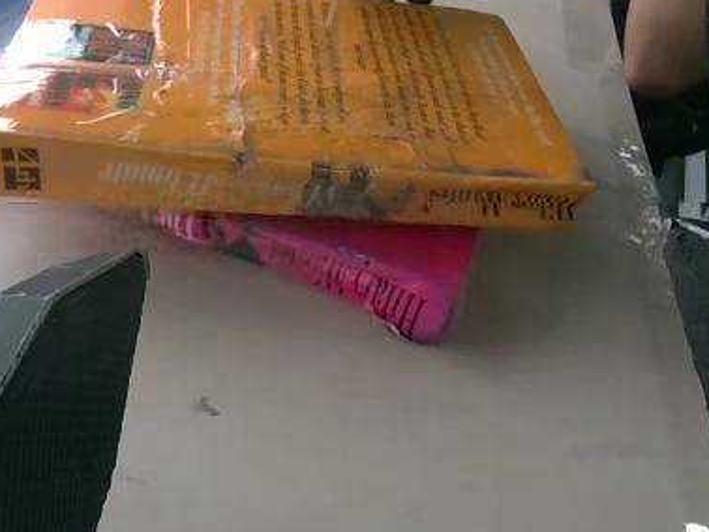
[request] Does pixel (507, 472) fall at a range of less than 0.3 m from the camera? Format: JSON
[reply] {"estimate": true}
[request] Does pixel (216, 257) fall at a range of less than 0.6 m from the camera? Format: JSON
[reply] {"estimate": true}
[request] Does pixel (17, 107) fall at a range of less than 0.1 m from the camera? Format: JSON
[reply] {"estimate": false}
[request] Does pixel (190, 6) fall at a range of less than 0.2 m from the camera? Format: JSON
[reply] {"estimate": false}
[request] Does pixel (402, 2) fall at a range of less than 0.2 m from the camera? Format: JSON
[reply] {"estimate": false}
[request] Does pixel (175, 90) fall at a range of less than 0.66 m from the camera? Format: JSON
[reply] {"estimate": true}
